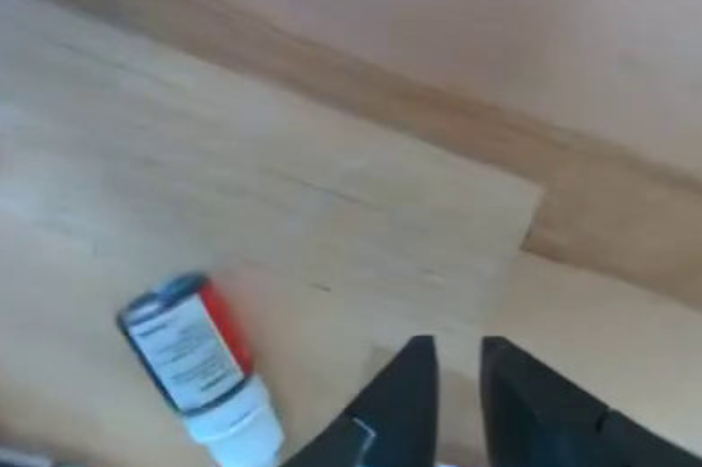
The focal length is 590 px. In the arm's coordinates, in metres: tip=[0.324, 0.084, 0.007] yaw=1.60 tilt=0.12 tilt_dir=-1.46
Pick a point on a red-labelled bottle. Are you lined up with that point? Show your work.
Red-labelled bottle: at (198, 370)
Going straight down, the gripper lands at: (474, 336)
Error right in the image ≈ -0.051 m
Error up in the image ≈ -0.001 m
Image right, in the arm's axes = (cos(yaw), sin(yaw)) = (cos(1.60), sin(1.60)) = (-0.029, 1.000)
Image up, in the arm's axes = (-sin(yaw), cos(yaw)) = (-1.000, -0.029)
Move = error right × image right + error up × image up = -0.051 × (-0.029, 1.000) + (-0.001) × (-1.000, -0.029) = (0.002, -0.051) m
Goal = tip + move = (0.324, 0.084) + (0.002, -0.051) = (0.326, 0.033) m
Length of the move = √(0.002² + (-0.051)²) = 0.051 m
Lined up (within 0.02 m)? 0.051 ≥ 0.02, so no
